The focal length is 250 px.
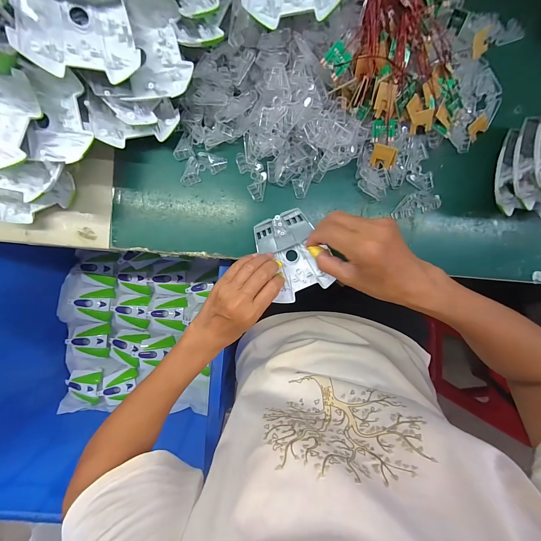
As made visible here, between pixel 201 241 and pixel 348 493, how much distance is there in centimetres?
30.3

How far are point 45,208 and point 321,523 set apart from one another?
0.445 meters

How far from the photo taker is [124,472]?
0.271 meters

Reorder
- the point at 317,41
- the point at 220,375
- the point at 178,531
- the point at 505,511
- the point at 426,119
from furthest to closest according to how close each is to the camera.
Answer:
the point at 220,375 → the point at 426,119 → the point at 317,41 → the point at 178,531 → the point at 505,511

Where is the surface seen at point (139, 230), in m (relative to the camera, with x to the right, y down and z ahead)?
(-0.177, -0.054, 0.344)

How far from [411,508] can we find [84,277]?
0.794 metres

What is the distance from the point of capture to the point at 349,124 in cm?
30.3

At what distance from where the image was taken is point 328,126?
0.294 metres

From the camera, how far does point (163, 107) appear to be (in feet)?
1.030

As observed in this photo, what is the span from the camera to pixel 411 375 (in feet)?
1.287

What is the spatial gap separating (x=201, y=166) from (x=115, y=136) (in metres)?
0.102

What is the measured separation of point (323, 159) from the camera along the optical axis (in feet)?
1.013

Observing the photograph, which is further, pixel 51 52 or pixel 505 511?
pixel 51 52

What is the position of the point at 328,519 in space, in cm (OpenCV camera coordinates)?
(4.3, 18.4, 18.6)

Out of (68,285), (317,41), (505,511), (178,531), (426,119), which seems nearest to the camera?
(505,511)

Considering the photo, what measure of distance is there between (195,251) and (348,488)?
0.976ft

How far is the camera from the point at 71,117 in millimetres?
274

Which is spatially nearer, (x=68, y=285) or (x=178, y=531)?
(x=178, y=531)

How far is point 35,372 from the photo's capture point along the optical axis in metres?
0.601

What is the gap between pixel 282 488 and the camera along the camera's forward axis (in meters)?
0.212

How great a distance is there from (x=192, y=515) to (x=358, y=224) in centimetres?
31.6

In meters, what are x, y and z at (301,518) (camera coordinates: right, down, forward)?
(0.023, 0.189, 0.190)
